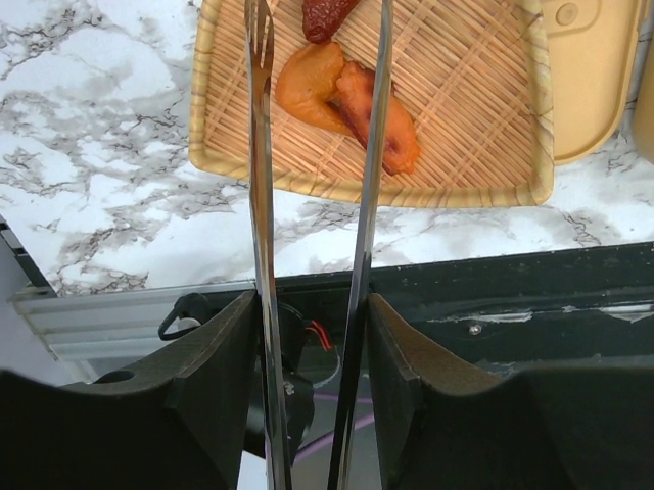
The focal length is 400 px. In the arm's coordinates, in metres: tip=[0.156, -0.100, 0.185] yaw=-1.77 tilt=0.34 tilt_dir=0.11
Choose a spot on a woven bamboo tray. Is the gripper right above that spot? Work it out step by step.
Woven bamboo tray: pixel (471, 58)
Where the gripper would land: (343, 163)
Error right in the image ≈ 0.075 m
Error up in the image ≈ 0.068 m
Image right, in the arm's axes = (cos(yaw), sin(yaw)) = (cos(-1.77), sin(-1.77)) = (-0.198, -0.980)
Image up, in the arm's axes = (-sin(yaw), cos(yaw)) = (0.980, -0.198)
Move = error right × image right + error up × image up = 0.075 × (-0.198, -0.980) + 0.068 × (0.980, -0.198) = (0.052, -0.087) m
New position = tip + move = (0.156, -0.100) + (0.052, -0.087) = (0.208, -0.187) m
Distance to move = √(0.052² + (-0.087)²) = 0.101 m
Lined up (within 0.02 m)? 0.101 ≥ 0.02, so no
